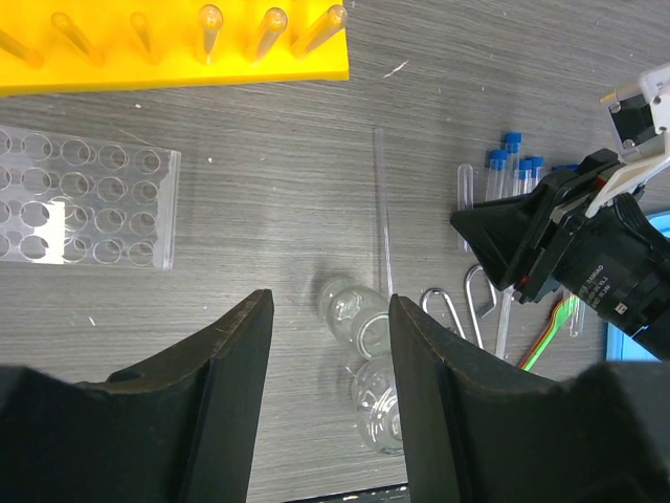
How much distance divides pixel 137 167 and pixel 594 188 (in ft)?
0.905

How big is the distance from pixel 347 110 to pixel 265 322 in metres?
0.224

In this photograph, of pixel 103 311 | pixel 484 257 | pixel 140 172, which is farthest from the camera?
pixel 484 257

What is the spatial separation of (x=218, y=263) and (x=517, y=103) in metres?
0.292

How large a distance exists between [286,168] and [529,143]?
0.229 metres

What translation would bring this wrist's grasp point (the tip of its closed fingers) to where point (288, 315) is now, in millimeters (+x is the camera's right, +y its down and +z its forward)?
(-35, 33, 179)

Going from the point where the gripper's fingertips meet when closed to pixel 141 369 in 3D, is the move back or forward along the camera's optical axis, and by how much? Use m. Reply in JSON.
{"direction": "back", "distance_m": 0.072}

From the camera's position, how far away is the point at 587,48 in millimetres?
377

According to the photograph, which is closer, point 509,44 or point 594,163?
point 594,163

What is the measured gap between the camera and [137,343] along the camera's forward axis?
0.964ft

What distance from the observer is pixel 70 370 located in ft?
0.927

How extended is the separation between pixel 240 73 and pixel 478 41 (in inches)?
8.01

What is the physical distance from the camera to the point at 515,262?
0.286m

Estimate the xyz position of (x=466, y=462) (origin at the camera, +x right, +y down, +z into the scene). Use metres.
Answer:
(0.021, 0.034, 0.066)

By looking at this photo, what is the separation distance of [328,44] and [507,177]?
0.197 meters

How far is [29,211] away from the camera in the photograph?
23.1cm

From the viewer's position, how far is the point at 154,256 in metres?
0.256

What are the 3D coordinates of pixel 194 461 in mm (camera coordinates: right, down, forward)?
(-24, 35, 69)

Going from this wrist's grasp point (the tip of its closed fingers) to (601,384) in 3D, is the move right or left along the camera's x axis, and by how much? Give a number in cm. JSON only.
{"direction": "right", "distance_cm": 2.6}

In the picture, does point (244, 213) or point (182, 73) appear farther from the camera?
point (244, 213)

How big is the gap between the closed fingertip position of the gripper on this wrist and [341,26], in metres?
0.154

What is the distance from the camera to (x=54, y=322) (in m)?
0.274

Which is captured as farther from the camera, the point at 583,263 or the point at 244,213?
the point at 244,213

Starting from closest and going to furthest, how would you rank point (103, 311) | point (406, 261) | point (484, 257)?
point (103, 311)
point (484, 257)
point (406, 261)

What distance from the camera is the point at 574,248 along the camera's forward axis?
0.253 m

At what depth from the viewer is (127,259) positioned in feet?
0.833

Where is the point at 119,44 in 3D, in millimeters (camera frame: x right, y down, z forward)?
(-130, -126, 245)
